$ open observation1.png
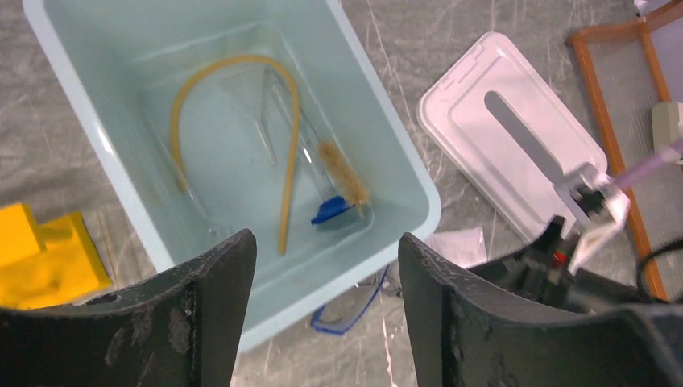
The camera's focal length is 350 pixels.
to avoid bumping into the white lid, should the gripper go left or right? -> left
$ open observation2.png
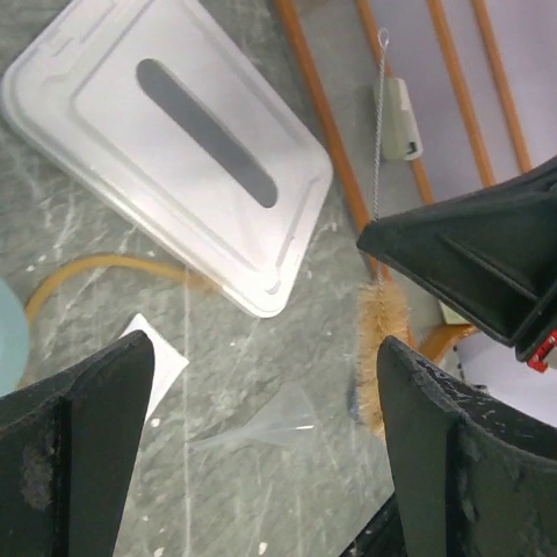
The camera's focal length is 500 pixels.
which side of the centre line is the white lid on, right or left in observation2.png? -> left
